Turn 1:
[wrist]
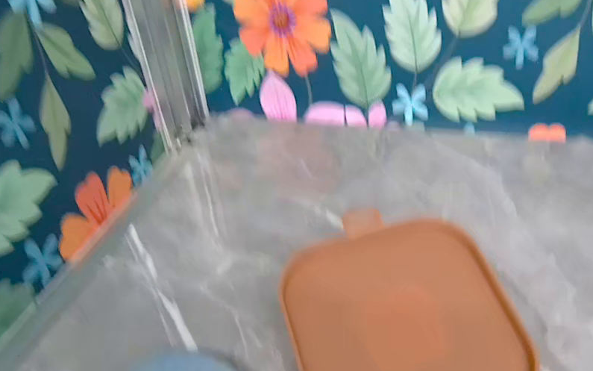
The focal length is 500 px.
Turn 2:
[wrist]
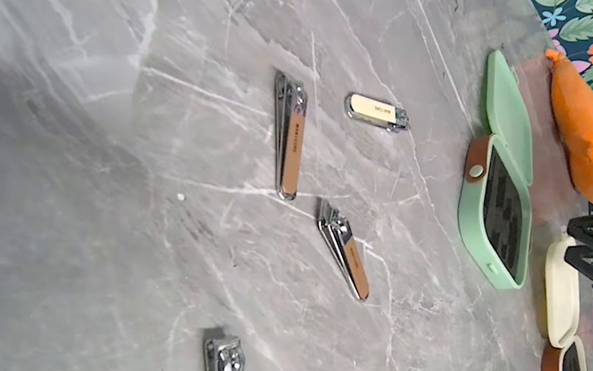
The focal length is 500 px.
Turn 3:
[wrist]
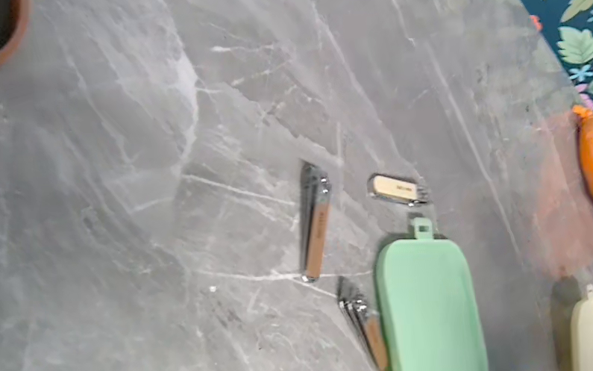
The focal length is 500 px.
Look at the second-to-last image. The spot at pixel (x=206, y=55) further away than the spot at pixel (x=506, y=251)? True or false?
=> false
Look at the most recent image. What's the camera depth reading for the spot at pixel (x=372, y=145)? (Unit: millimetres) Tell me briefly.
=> Roughly 325 millimeters from the viewpoint.
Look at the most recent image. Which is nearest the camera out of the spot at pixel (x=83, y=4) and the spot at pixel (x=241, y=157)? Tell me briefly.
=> The spot at pixel (x=83, y=4).
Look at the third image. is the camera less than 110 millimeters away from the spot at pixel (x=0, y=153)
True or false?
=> false
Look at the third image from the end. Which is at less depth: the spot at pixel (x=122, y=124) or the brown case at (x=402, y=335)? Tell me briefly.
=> Going with the brown case at (x=402, y=335).
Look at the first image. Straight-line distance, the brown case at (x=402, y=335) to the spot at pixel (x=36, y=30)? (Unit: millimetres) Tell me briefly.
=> Roughly 306 millimeters.
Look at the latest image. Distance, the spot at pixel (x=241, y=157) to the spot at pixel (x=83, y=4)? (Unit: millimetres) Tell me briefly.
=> I get 83 millimeters.
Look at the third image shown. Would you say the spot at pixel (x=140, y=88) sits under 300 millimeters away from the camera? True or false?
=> true
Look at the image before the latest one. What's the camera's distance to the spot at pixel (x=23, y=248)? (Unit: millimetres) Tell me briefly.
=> The camera is 166 millimeters from the spot at pixel (x=23, y=248).
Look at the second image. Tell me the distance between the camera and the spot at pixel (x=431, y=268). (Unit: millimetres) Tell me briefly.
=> The spot at pixel (x=431, y=268) sits about 345 millimeters away.
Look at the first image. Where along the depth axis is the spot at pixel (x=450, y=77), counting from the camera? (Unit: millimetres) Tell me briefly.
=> That's 419 millimeters.
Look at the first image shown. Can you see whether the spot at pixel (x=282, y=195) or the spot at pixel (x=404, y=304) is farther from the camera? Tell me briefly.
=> That's the spot at pixel (x=282, y=195).
